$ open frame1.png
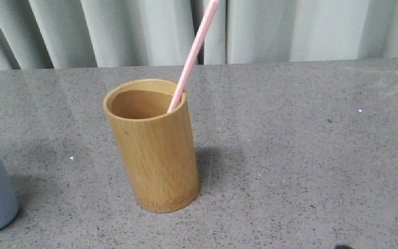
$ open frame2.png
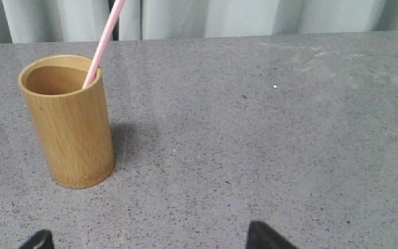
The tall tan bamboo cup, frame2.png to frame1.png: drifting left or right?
Right.
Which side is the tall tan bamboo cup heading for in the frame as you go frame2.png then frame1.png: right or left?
Right.
